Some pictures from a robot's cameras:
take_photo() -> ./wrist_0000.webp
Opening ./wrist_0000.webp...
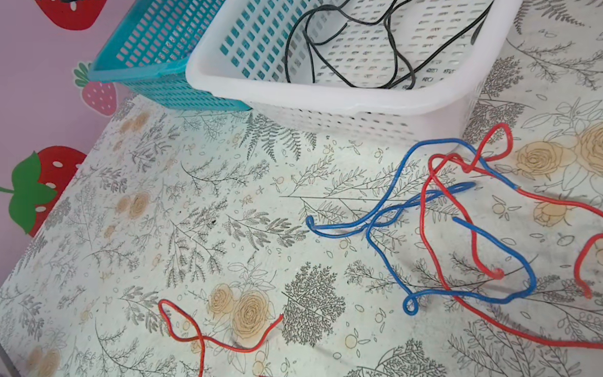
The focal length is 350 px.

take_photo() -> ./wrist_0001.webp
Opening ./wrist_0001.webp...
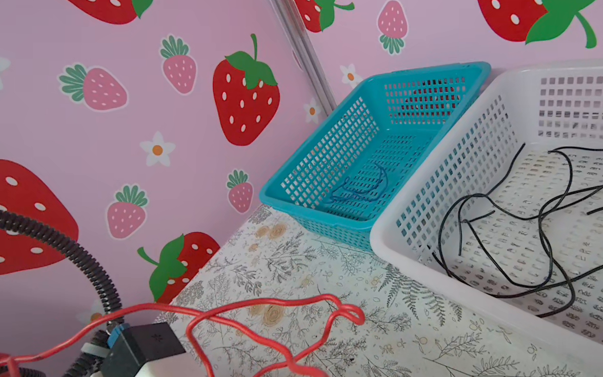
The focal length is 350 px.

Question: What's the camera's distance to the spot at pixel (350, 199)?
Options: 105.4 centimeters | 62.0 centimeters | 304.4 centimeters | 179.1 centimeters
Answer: 62.0 centimeters

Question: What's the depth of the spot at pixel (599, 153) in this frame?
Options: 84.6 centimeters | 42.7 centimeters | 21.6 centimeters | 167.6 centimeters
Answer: 42.7 centimeters

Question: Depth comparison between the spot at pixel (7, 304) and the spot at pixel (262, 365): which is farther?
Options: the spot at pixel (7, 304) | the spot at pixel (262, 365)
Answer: the spot at pixel (7, 304)

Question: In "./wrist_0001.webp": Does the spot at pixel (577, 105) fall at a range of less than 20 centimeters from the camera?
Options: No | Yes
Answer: No

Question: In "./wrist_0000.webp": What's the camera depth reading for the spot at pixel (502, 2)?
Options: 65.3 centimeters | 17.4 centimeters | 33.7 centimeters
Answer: 17.4 centimeters

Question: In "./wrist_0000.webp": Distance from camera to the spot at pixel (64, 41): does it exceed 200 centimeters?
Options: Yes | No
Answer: No

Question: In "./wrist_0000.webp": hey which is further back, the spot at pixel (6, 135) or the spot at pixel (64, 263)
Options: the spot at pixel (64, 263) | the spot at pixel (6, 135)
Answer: the spot at pixel (6, 135)

